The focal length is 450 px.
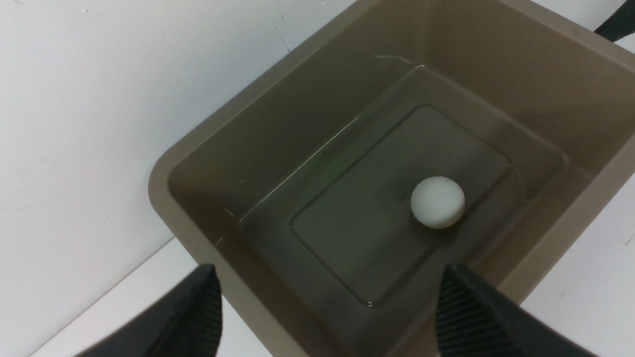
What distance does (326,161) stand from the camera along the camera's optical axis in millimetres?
414

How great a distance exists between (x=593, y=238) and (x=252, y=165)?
0.920 feet

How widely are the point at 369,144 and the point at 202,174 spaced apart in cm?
16.2

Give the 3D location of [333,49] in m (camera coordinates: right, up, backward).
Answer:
(0.011, 0.105, -0.349)

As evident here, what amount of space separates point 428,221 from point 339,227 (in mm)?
76

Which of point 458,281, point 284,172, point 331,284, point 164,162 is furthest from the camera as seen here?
point 284,172

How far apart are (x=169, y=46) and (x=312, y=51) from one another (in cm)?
11.1

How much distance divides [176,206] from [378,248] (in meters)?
0.17

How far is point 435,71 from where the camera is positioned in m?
0.44

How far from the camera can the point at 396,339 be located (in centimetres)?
33.1

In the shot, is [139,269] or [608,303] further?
[139,269]

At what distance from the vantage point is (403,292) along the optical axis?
347mm

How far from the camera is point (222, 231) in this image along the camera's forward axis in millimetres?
356

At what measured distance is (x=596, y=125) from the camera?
34.8 centimetres

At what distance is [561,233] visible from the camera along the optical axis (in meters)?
0.27

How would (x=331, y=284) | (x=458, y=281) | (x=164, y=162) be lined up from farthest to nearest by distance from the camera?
(x=331, y=284)
(x=164, y=162)
(x=458, y=281)

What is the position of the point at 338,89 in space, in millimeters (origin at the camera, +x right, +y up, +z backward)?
(16, 81, -379)

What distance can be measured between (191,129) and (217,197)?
0.06 metres

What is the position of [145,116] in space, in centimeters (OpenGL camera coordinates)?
(-11.4, 4.5, -29.6)

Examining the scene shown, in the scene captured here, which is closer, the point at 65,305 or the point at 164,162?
the point at 164,162

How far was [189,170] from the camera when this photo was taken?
0.32 metres

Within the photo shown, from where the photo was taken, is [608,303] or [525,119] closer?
[608,303]

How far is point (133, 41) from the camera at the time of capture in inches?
10.03
